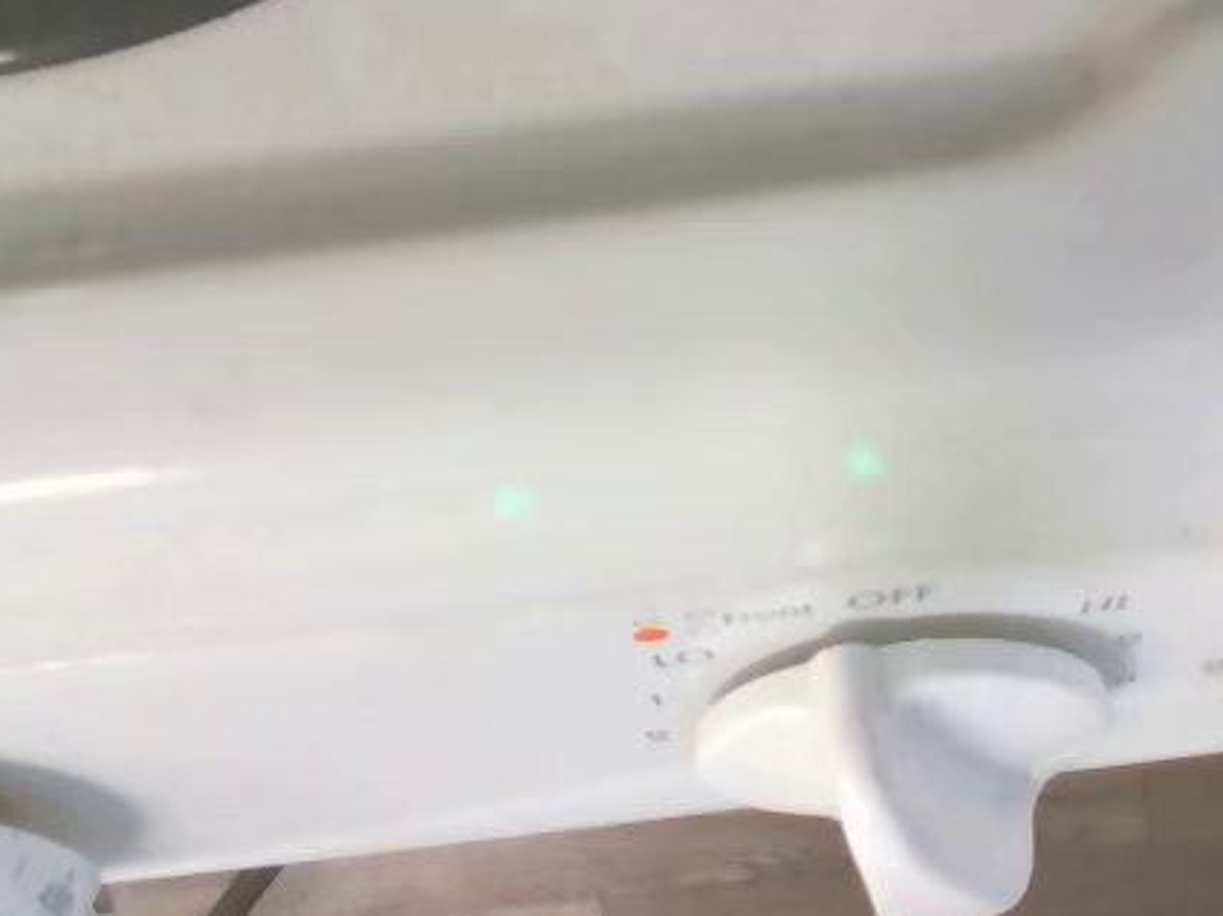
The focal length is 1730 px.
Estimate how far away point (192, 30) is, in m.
0.166
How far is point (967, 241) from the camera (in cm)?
15.3
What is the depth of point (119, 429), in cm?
15.5
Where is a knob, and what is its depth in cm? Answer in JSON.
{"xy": [926, 744], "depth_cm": 19.4}
